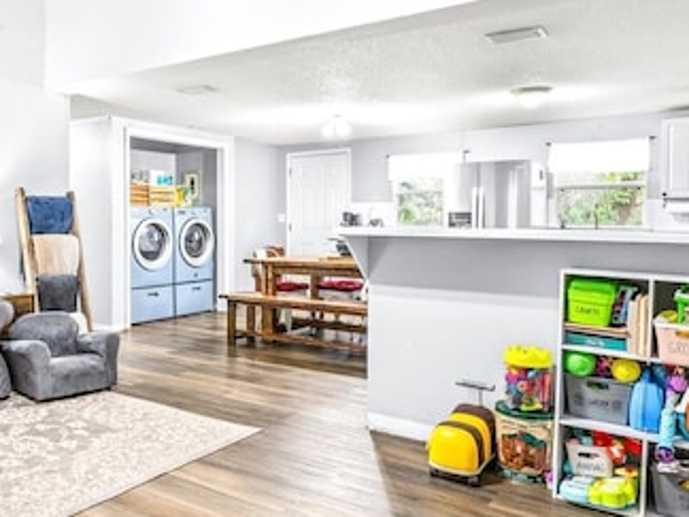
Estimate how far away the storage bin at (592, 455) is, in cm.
236.1
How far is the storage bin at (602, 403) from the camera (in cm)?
237.1
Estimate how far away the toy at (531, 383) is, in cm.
255.7
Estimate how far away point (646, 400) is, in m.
2.215
